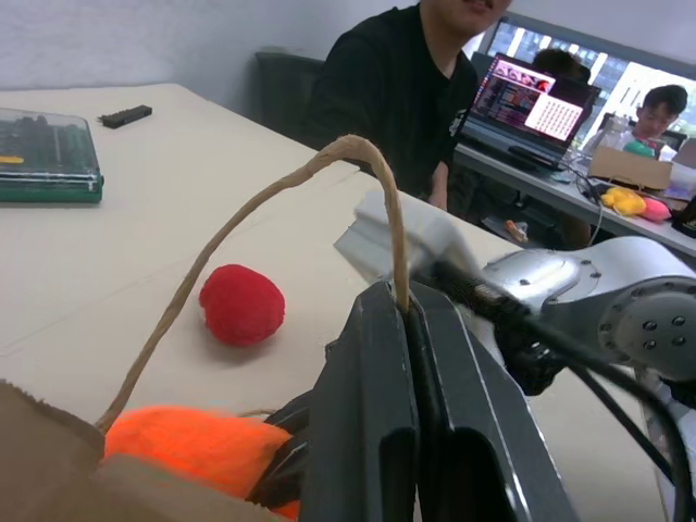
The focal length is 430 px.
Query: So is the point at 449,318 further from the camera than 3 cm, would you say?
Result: Yes.
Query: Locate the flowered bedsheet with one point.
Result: Not in this picture.
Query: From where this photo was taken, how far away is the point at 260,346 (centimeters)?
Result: 35.4 cm.
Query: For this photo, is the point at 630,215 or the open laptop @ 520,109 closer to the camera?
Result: The point at 630,215.
